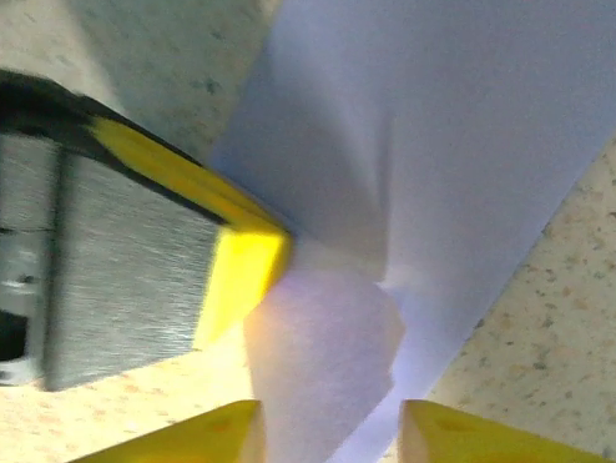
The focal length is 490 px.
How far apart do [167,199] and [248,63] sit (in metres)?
0.069

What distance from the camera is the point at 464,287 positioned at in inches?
5.17

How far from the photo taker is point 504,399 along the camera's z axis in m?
0.128

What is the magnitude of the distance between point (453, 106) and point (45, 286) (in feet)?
0.355

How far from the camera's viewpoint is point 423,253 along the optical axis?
135mm

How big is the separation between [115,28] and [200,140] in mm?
55

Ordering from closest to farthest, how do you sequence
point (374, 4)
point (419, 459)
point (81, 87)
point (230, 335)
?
point (419, 459) < point (374, 4) < point (230, 335) < point (81, 87)

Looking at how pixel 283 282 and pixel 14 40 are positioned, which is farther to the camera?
pixel 14 40

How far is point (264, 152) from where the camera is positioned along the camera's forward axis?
0.506 feet

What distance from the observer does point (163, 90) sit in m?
0.169

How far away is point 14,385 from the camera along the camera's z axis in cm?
11.5

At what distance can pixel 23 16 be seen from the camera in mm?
195

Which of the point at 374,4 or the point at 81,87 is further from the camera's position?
the point at 81,87

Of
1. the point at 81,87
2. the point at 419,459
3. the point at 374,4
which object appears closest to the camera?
the point at 419,459

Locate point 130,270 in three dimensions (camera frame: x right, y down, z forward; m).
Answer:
(-0.039, 0.009, 0.108)

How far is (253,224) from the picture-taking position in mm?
129

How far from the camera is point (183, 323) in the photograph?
11.8 centimetres

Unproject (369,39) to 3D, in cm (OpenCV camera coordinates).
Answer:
(1.8, -5.4, 13.9)

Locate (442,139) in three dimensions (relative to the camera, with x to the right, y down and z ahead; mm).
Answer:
(36, -25, 132)

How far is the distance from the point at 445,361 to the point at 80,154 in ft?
0.343

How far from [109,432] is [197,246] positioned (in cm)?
11.8

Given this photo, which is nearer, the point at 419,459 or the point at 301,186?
the point at 419,459

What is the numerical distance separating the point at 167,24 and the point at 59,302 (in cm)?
10.5
